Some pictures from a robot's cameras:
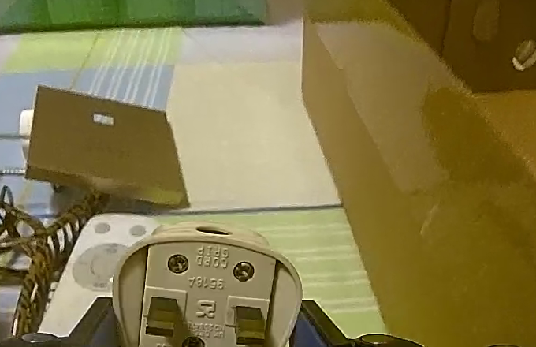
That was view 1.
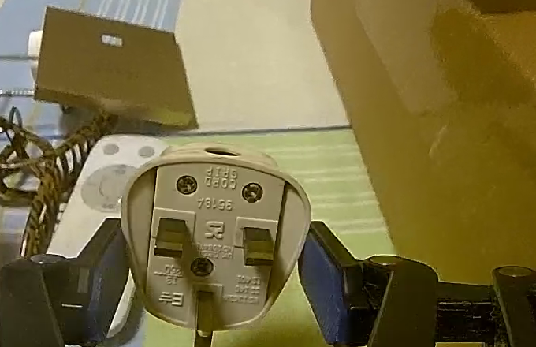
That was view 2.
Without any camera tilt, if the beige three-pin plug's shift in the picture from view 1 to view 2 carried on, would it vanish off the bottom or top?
top
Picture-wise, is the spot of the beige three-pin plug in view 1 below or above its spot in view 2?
below
